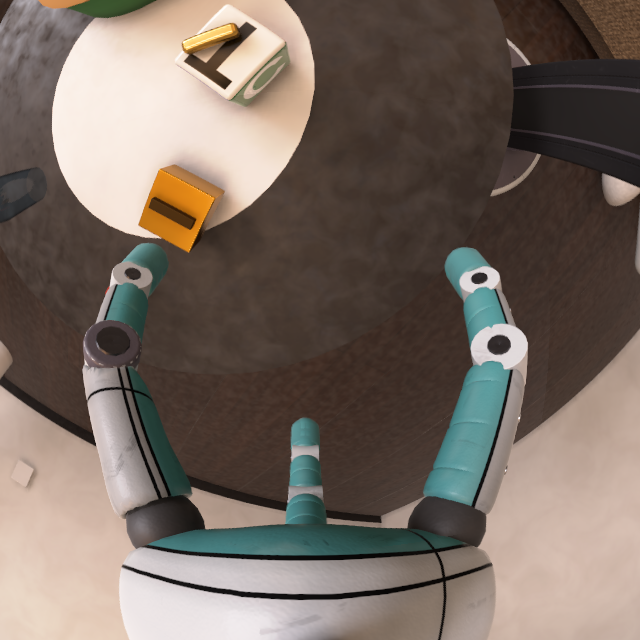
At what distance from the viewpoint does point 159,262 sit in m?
0.088

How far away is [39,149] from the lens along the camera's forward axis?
275 mm

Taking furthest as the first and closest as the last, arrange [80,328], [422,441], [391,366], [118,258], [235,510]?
[235,510], [422,441], [391,366], [80,328], [118,258]

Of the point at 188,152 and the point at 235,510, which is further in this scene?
the point at 235,510

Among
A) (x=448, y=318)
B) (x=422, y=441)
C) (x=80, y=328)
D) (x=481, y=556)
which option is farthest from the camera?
(x=422, y=441)

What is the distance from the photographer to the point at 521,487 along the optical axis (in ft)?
5.852

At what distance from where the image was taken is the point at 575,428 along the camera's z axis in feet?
5.308

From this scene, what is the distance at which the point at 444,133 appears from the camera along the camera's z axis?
32.9 cm

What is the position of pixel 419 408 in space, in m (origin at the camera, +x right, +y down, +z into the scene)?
(0.580, 0.516, 1.585)

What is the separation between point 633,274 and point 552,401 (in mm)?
1155

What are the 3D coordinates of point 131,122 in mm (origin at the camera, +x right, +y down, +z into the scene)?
(-272, -285, 292)

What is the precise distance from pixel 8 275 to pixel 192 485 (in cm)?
209.5

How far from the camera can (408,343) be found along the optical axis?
4.208ft

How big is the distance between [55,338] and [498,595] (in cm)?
369.2

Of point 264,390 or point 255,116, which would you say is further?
point 264,390

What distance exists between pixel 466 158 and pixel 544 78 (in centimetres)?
33.3

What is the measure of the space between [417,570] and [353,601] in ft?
0.035

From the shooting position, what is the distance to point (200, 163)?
1.132 feet

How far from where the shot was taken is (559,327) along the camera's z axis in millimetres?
1281

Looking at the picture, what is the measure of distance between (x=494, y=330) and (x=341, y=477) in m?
2.393

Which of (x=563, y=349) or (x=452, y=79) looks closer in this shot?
(x=452, y=79)

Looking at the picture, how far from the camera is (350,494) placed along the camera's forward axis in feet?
7.731

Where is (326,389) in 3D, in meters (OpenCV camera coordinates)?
(0.033, 0.349, 1.440)
